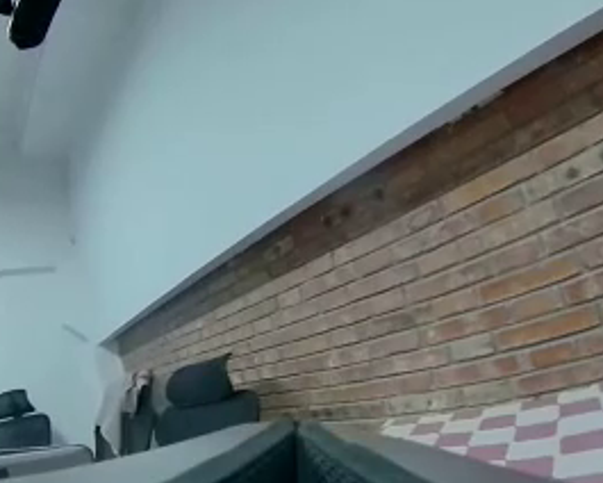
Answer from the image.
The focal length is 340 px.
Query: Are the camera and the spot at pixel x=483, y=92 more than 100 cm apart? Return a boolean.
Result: False
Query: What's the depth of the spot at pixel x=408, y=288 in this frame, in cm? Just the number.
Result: 87.7
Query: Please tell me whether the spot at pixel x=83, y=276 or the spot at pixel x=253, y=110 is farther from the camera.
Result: spot at pixel x=83, y=276
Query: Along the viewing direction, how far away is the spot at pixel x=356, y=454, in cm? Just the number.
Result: 8.2
